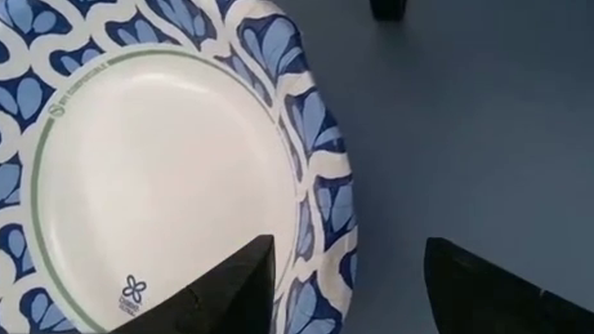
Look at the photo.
- Where along the depth axis is pixel [312, 59], counting from the camera? Roughly is fine. Don't use digits.
- Eighteen centimetres.
- Pixel [93, 136] or pixel [537, 56], which one's closer?
- Pixel [537, 56].
- what is distance of pixel [336, 195] to the camera
Roughly is fine. Don't use digits.
- Twelve centimetres.
- How far is pixel [181, 299] from me, looking through this camera? Roughly is fine. Don't use digits.
- Seven centimetres.
- Which is farther from the spot the photo was taken from, pixel [14, 156] or pixel [531, 306]?
- Pixel [14, 156].
